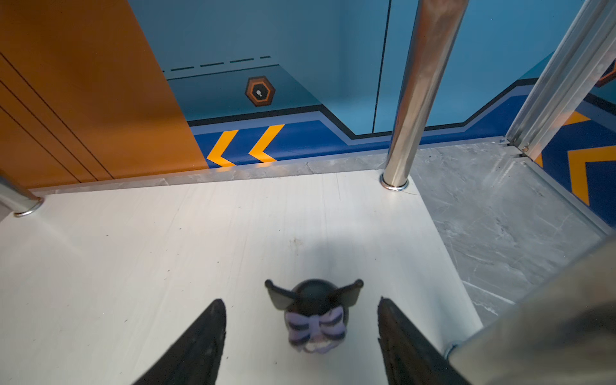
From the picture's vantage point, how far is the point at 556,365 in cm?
7.3

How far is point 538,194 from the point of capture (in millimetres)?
288

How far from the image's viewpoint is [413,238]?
0.634 feet

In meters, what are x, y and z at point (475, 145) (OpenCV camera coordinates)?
(0.296, -0.064, 0.366)

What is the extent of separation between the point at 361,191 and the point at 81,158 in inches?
20.42

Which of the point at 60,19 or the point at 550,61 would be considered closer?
the point at 60,19

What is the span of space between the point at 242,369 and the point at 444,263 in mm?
168

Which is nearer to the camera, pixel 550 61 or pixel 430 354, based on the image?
pixel 430 354

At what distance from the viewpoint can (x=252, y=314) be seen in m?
0.165

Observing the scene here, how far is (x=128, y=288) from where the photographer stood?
0.191 m

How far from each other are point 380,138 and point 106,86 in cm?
45.2

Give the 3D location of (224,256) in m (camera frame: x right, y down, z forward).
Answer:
(-0.071, 0.062, 0.202)

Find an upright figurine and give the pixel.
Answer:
(314, 317)

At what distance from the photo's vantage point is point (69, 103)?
341mm

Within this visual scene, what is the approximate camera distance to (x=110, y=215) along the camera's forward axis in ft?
0.834

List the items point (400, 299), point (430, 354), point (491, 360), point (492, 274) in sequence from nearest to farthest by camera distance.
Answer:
point (430, 354)
point (491, 360)
point (400, 299)
point (492, 274)

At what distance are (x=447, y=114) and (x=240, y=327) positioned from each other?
431 mm

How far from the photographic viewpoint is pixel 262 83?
0.333 meters
